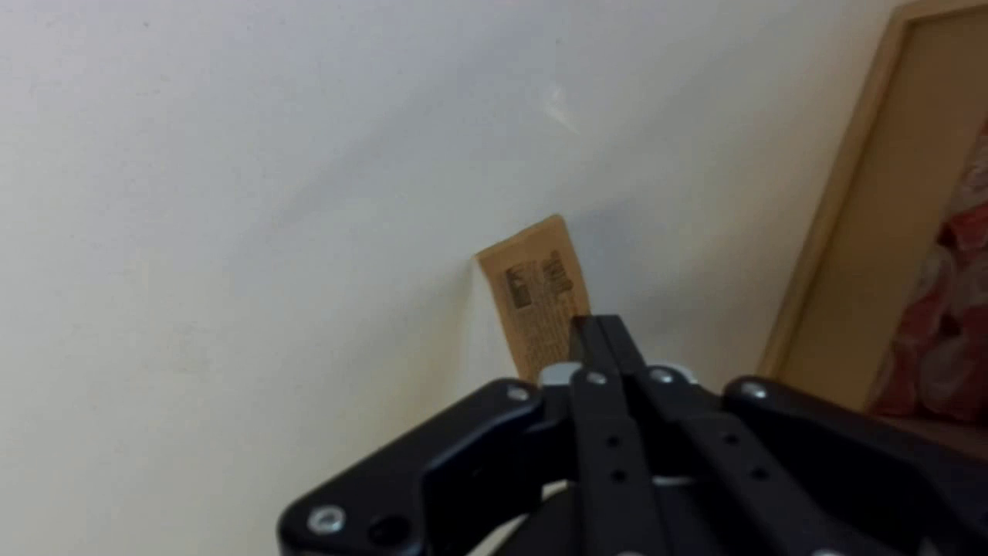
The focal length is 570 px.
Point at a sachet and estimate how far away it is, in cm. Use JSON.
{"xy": [537, 289], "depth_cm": 18.5}
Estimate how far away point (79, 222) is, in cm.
18.4
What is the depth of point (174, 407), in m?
0.210
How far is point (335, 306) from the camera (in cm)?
21.0
